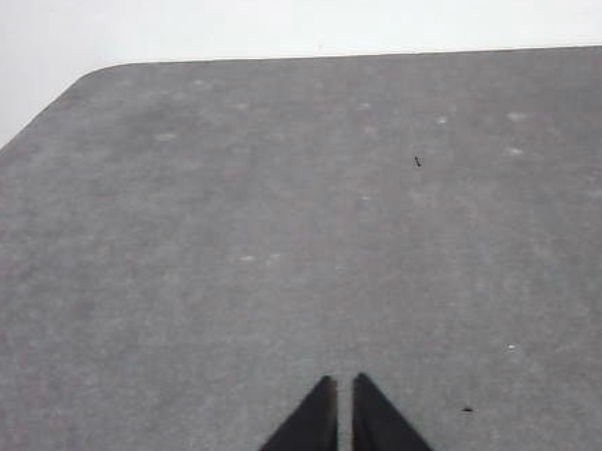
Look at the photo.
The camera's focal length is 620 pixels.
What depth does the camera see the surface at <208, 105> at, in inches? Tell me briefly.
Seen from the camera, the surface at <208, 105> lies at a depth of 23.6 inches.
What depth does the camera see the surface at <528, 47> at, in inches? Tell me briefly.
Seen from the camera, the surface at <528, 47> lies at a depth of 26.7 inches.
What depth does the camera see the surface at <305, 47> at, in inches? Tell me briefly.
Seen from the camera, the surface at <305, 47> lies at a depth of 27.1 inches.
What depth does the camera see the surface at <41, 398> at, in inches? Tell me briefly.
Seen from the camera, the surface at <41, 398> lies at a depth of 11.5 inches.
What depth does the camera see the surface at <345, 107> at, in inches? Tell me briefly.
Seen from the camera, the surface at <345, 107> lies at a depth of 22.5 inches.
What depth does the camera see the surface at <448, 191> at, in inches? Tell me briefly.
Seen from the camera, the surface at <448, 191> lies at a depth of 16.7 inches.
